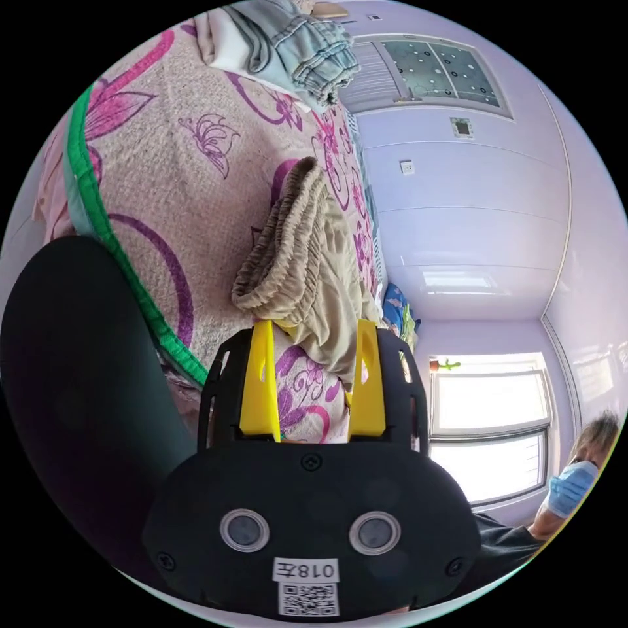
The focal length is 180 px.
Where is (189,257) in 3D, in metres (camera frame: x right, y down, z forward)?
(-0.102, -0.051, 0.124)

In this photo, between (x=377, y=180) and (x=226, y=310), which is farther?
(x=377, y=180)

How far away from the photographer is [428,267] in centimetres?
162.8

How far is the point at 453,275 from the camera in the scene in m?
1.570

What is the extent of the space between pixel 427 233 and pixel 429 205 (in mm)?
267

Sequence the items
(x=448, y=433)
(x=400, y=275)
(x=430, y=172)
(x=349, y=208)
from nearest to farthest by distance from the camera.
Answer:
(x=349, y=208) < (x=430, y=172) < (x=448, y=433) < (x=400, y=275)

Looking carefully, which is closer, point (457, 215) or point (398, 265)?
point (457, 215)

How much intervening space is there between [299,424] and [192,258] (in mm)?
334

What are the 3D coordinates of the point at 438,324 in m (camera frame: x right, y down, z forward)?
(1.511, 0.039, 1.978)

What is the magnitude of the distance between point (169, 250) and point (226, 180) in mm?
87

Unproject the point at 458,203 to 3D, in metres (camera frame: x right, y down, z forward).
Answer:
(1.231, -1.011, 1.100)

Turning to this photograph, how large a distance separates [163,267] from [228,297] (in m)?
0.069

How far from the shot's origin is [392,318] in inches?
56.62

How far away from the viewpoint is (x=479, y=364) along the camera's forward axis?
60.77 inches

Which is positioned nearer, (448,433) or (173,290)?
(173,290)

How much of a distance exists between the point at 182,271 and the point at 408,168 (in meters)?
1.763

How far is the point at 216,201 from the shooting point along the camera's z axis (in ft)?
0.430

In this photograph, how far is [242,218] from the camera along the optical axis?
163mm

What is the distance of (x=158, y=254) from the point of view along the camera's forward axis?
0.334ft

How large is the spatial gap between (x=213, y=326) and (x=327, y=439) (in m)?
0.463

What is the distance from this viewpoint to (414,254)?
5.251 ft

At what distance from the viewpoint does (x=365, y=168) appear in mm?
1070

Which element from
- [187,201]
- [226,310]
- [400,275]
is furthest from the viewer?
[400,275]
